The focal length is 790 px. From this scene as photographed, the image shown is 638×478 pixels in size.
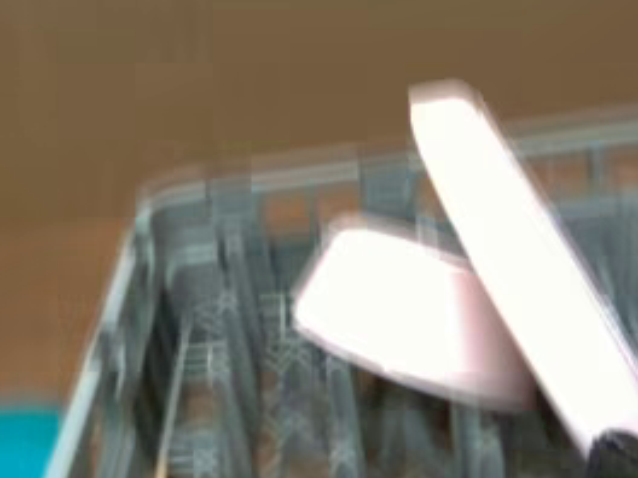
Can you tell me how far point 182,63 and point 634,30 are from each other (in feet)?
1.127

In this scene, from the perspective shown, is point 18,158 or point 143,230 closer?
point 143,230

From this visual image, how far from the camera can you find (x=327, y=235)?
19.60 inches

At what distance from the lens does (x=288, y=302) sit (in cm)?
51.3

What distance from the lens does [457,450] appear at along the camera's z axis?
0.374 meters

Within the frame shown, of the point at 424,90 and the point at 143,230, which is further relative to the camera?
the point at 424,90

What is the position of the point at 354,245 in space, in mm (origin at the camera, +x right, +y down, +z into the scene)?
(15, 2, 367)

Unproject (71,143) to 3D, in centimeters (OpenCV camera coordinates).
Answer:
(-21.9, -8.4, 66.6)

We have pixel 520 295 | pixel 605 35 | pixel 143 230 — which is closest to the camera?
pixel 520 295

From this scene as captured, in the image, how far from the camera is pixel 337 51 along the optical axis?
62.0 cm

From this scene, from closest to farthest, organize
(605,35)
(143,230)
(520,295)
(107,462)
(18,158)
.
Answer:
1. (520,295)
2. (107,462)
3. (143,230)
4. (605,35)
5. (18,158)

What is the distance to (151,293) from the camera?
445 mm

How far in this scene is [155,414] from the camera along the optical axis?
1.407ft

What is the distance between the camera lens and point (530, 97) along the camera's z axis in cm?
63.5

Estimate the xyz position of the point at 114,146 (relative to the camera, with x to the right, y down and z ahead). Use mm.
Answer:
(-179, -81, 666)

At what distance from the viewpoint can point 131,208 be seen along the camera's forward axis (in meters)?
0.694

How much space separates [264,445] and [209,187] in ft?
0.519

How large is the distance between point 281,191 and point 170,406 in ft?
0.477

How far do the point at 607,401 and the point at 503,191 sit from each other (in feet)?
0.229

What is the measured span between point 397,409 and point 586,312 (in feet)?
0.553

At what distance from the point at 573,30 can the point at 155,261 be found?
14.32 inches

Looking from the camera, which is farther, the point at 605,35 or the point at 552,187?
the point at 605,35

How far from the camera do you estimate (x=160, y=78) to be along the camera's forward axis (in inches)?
24.97
